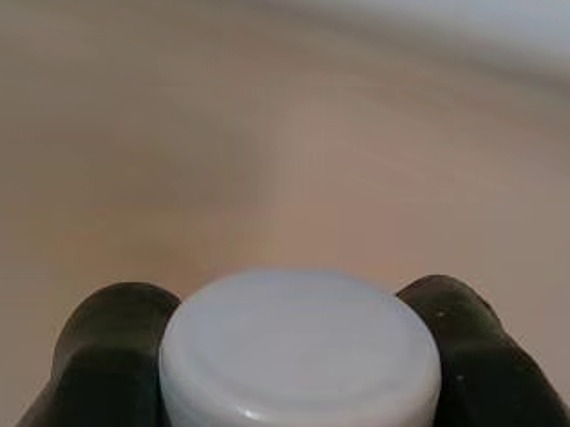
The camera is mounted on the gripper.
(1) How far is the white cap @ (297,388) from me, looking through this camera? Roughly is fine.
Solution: approximately 66 millimetres
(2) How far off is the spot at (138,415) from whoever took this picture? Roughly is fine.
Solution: approximately 64 millimetres
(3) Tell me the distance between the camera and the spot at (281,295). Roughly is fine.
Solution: approximately 79 millimetres
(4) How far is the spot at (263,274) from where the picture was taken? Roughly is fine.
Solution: approximately 83 millimetres
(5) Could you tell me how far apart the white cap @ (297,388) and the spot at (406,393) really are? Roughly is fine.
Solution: approximately 10 millimetres
